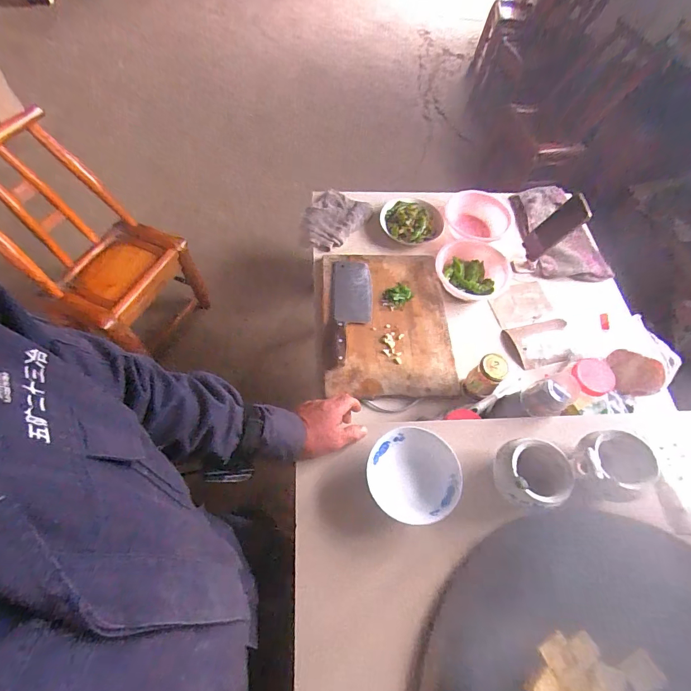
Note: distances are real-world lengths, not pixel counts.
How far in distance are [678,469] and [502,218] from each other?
2.605 feet

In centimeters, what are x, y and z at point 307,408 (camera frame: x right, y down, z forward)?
(-6.0, 9.9, 60.5)

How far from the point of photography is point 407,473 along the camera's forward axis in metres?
0.556

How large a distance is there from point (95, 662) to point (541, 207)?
56.48 inches

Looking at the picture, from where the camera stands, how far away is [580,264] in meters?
1.059

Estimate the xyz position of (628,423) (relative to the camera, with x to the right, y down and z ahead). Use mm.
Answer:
(477, 131, 651)

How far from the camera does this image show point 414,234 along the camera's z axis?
107.3cm

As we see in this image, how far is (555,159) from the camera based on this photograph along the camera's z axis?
89.75 inches

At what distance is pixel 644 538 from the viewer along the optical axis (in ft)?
1.895

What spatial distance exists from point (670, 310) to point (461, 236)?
140.7 centimetres

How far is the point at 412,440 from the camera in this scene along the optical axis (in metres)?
0.576

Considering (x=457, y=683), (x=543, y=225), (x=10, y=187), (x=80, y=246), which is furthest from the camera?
(x=80, y=246)

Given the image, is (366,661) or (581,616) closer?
(366,661)

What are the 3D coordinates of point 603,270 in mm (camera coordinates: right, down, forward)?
(721, -209, 1081)

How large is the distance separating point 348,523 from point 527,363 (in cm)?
62.8

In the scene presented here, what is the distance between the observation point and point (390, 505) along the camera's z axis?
0.527 metres

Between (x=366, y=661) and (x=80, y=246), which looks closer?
(x=366, y=661)

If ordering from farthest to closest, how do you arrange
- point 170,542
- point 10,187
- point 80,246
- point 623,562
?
point 80,246 > point 10,187 > point 623,562 > point 170,542

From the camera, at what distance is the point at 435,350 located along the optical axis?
2.946ft

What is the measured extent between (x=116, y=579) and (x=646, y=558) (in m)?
0.715

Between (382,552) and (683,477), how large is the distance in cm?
50.1

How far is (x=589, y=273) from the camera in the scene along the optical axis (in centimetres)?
107.0
